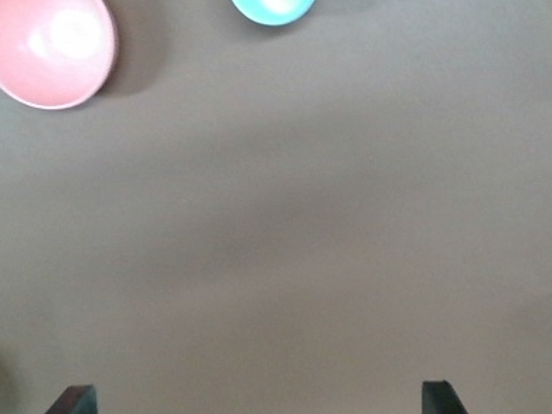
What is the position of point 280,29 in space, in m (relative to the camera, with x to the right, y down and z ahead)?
(0.004, -0.174, 0.531)

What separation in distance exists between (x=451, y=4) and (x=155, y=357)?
1.655 ft

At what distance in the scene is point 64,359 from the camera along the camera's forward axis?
67.7 centimetres

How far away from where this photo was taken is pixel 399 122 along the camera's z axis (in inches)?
21.28

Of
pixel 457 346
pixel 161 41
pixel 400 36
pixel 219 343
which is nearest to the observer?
pixel 400 36

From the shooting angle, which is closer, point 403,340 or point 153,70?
point 153,70

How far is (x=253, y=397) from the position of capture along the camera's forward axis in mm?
656

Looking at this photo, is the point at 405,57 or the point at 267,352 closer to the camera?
the point at 405,57

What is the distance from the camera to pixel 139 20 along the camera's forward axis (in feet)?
1.798

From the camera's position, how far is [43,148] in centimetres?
60.2

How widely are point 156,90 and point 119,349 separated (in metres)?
0.311

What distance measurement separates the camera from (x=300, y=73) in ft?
1.774

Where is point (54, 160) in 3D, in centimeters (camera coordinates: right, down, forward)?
(-24.0, -5.1, 60.4)

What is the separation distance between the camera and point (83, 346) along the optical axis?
669 millimetres

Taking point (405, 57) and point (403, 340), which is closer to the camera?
point (405, 57)

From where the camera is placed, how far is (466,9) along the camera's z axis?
1.648ft

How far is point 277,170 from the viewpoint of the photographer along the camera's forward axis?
1.876ft

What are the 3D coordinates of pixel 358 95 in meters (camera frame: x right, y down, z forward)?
(0.082, -0.111, 0.539)

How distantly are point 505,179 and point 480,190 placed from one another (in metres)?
0.027

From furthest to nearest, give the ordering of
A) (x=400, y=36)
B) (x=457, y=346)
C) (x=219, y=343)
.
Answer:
1. (x=219, y=343)
2. (x=457, y=346)
3. (x=400, y=36)

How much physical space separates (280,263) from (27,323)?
0.319m

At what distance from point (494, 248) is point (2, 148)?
1.772 ft

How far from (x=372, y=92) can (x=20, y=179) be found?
395mm
